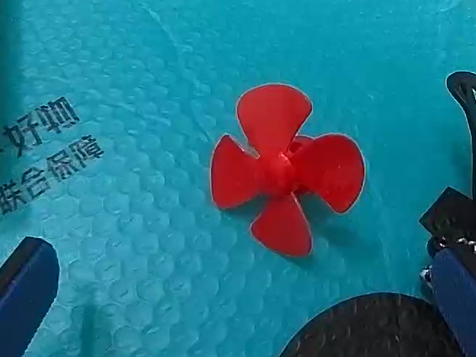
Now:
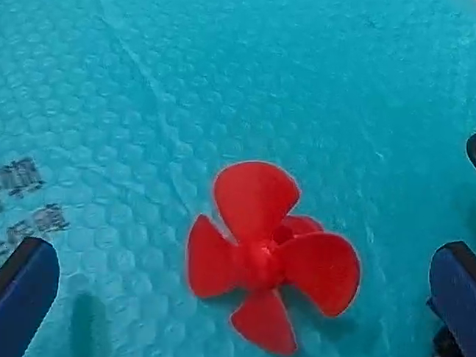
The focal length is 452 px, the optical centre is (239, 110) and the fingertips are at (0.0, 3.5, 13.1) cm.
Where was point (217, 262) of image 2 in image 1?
[239, 175]
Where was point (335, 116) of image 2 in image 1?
[331, 65]
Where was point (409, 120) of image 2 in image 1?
[396, 71]
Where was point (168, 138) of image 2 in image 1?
[188, 80]
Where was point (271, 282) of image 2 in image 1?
[289, 187]
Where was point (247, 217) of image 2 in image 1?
[267, 131]
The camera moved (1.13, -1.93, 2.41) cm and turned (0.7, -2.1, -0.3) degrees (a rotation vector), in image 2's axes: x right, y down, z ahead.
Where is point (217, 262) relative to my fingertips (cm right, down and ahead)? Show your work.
Match in image 1: (239, 175)
Lens distortion: small
Without the rotation = (239, 175) rotated by (-0.7, 2.1, 0.3) degrees = (255, 181)
Shift in y = 181 - 262 = -81 px
Pixels from centre = 181 - 110 = 71 px
Depth = (focal length * move down - pixels from centre * move ahead) / shift = (452 * (-1.93) - 71 * 2.41) / (-81) = (-872.36 - 171.11) / (-81) = -1043.47 / (-81) = 12.9 cm
Right of the camera ~ -0.7 cm
Down from the camera ~ 4.5 cm
From the fingertips = (right, down, depth) - fingertips = (-0.7, 4.5, 12.9) - (0.0, 3.5, 13.1) = (-0.7, 1.0, -0.2) cm
Would closing now pinch that exact spot? yes
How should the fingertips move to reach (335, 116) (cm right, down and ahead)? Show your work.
Match in image 1: (331, 65)
Lens distortion: small
Without the rotation = (331, 65) rotated by (-0.7, 2.1, 0.3) degrees = (348, 71)
Shift in y = 71 - 116 = -45 px
Pixels from centre = 71 - 110 = -39 px
Depth = (focal length * move down - pixels from centre * move ahead) / shift = (452 * (-1.93) - (-39) * 2.41) / (-45) = (-872.36 - (-93.99)) / (-45) = -778.37 / (-45) = 17.3 cm
Right of the camera = (x - centre x) * depth / focal length = (335 - 239) * 17.3 / 452 = 3.7 cm
Down from the camera = (y - centre y) * depth / focal length = (116 - 110) * 17.3 / 452 = 0.2 cm
From the fingertips = (right, down, depth) - fingertips = (3.7, 0.2, 17.3) - (0.0, 3.5, 13.1) = (3.7, -3.3, 4.2) cm
Would closing now pinch that exact spot? no
